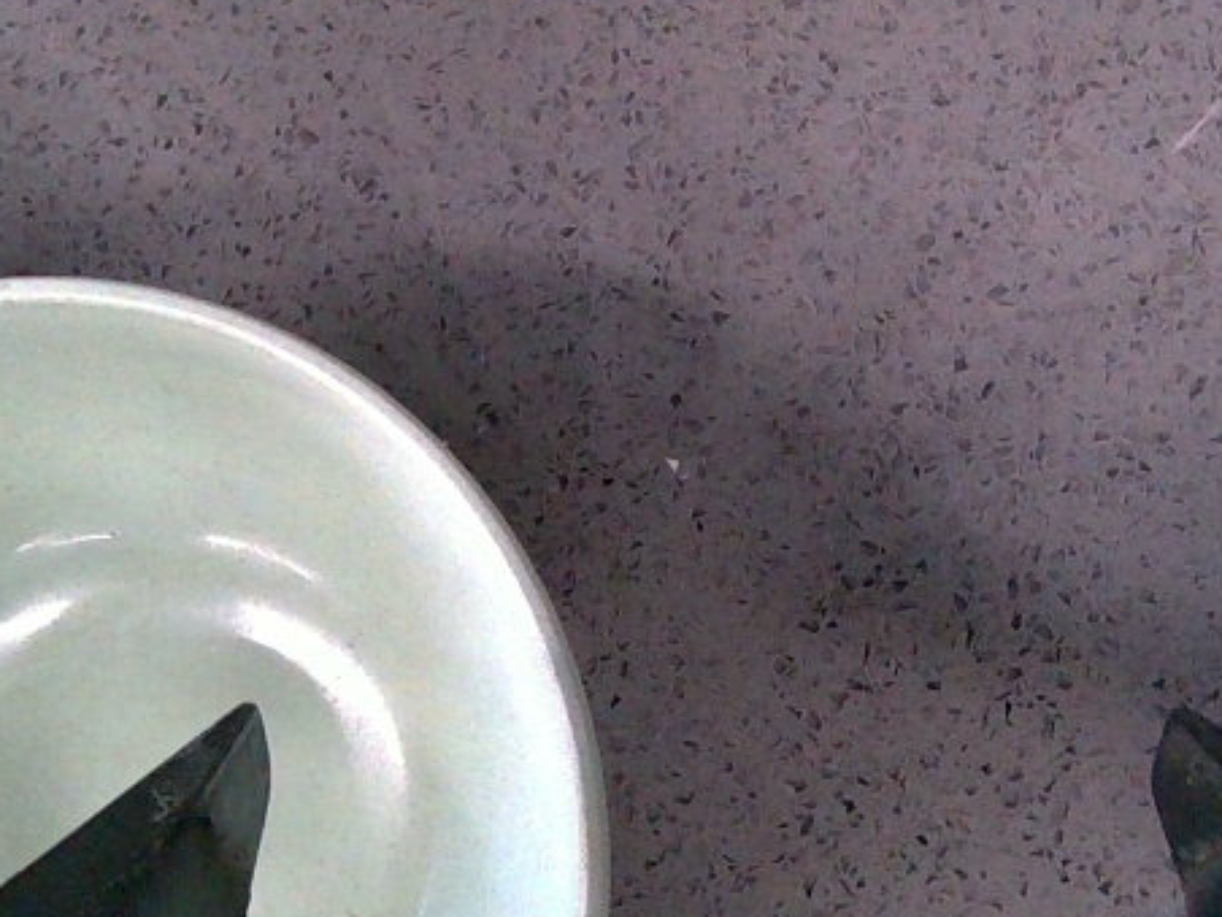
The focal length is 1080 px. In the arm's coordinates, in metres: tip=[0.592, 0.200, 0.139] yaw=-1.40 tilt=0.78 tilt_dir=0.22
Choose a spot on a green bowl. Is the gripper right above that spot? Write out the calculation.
Green bowl: at (55, 520)
Going straight down, the gripper lands at: (664, 755)
Gap right in the picture ~ -0.092 m
Gap up in the picture ~ 0.032 m
Picture right, in the arm's axes = (cos(yaw), sin(yaw)) = (cos(-1.40), sin(-1.40)) = (0.170, -0.985)
Picture up, in the arm's axes = (-sin(yaw), cos(yaw)) = (0.985, 0.170)
Move = gap right * picture right + gap up * picture up = -0.092 * (0.170, -0.985) + 0.032 * (0.985, 0.170) = (0.016, 0.096) m
Target = tip + move = (0.592, 0.200) + (0.016, 0.096) = (0.608, 0.296) m
Length of the move = sqrt(0.016**2 + 0.096**2) = 0.097 m
Lined up (within 0.02 m)? 0.097 >= 0.02, so no
